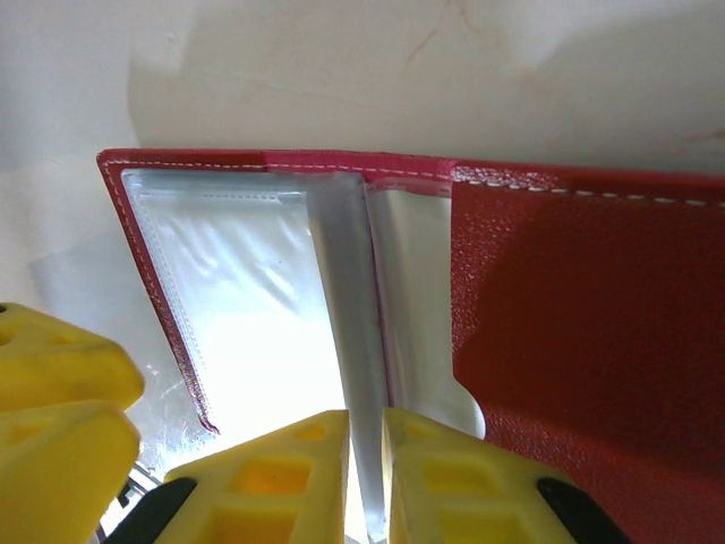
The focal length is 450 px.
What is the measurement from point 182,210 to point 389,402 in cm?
6.5

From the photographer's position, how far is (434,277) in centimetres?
7.8

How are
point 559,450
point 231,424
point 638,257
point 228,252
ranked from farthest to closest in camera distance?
point 231,424 → point 228,252 → point 559,450 → point 638,257

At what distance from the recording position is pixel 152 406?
210 millimetres

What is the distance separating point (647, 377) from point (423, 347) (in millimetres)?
37

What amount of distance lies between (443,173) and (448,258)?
0.014m

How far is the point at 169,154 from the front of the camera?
106 mm

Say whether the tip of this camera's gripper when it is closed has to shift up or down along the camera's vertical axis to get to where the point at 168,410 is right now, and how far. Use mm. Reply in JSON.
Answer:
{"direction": "down", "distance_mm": 29}

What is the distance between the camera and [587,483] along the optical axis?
78 millimetres

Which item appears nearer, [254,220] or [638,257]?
[638,257]

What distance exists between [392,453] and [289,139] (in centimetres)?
6.1

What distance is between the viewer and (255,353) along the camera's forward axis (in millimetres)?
112

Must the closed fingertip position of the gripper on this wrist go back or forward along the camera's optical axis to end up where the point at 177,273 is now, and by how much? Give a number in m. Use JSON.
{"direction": "forward", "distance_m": 0.023}

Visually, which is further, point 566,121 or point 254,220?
point 254,220

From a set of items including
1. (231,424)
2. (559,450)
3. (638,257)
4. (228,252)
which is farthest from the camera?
(231,424)

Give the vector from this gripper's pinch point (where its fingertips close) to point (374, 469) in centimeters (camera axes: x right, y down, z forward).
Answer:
(0.2, 1.7, 1.9)

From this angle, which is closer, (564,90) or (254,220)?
(564,90)

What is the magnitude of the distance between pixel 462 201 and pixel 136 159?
0.086 meters

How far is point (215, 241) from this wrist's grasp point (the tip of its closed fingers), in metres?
0.054

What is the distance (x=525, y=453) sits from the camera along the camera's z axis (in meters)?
0.083

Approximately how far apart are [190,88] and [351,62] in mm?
43

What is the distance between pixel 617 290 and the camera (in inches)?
2.39

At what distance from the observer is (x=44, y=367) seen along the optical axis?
96mm

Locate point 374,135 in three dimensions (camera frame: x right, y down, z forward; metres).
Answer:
(0.002, -0.024, 0.077)

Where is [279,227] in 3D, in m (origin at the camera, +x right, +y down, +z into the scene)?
(-0.016, -0.009, 0.090)

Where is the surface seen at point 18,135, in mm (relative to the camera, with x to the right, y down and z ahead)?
(-119, -48, 154)

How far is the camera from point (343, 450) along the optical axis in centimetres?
7.7
